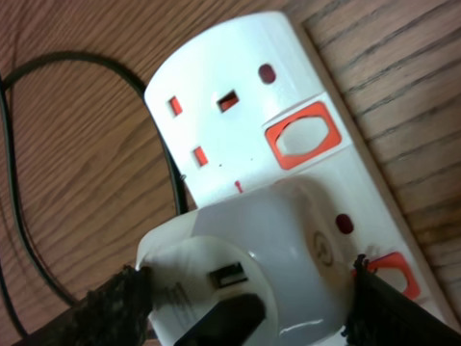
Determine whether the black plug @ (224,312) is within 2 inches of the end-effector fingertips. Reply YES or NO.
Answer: YES
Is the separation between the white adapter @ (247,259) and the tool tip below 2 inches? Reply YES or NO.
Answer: YES
